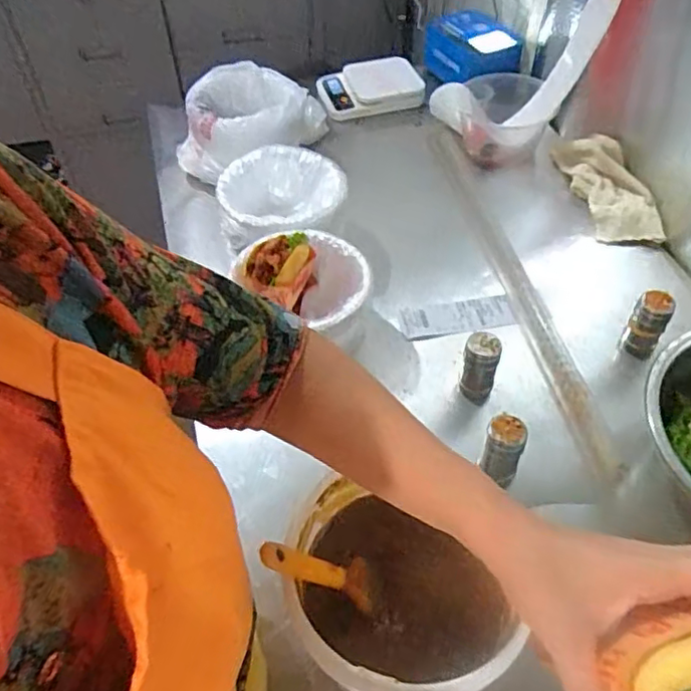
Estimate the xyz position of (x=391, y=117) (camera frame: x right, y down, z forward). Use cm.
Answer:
(8.7, -43.4, 117.3)

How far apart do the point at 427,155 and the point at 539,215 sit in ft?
0.749

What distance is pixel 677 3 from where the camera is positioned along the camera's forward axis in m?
1.204

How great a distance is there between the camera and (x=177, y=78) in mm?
1488

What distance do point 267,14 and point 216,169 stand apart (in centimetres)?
60.6

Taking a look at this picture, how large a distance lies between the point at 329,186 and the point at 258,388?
550 millimetres

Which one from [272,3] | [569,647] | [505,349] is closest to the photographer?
[569,647]

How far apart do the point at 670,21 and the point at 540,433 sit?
3.273ft

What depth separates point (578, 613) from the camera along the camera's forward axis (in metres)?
0.323

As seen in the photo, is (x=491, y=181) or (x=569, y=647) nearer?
(x=569, y=647)

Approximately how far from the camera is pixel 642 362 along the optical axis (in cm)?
80.3

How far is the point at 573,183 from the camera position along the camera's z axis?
3.322ft

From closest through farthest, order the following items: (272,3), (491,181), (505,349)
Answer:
(505,349) < (491,181) < (272,3)

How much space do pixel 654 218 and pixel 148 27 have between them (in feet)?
3.849

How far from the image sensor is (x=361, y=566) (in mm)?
527

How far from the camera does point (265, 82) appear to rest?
1091 millimetres

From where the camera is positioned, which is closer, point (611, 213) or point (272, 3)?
point (611, 213)

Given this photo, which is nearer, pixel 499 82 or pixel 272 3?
pixel 499 82

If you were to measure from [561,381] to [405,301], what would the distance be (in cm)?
23.5

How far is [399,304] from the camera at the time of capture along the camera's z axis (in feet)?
2.830

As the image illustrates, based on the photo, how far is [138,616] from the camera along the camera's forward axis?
233 millimetres

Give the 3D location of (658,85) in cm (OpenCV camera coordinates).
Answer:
(70.3, -58.3, 138.9)

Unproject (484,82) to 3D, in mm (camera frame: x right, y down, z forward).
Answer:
(253, -478, 1126)
